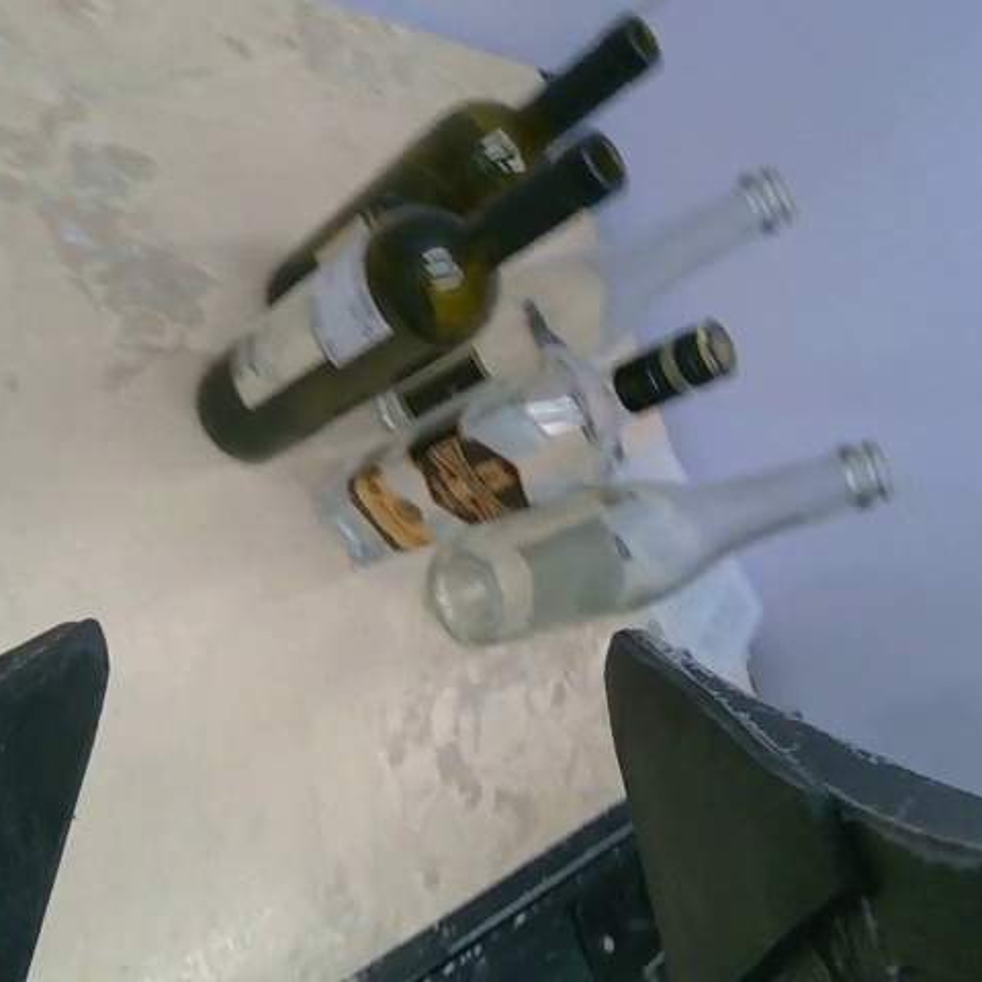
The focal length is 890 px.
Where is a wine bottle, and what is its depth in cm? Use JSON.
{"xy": [395, 301], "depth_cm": 41.1}
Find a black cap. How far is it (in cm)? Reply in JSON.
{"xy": [678, 367], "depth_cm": 40.4}
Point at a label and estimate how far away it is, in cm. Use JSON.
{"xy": [324, 326], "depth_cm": 44.1}
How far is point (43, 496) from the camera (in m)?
0.470
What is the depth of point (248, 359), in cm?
49.7
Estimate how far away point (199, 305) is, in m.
0.570
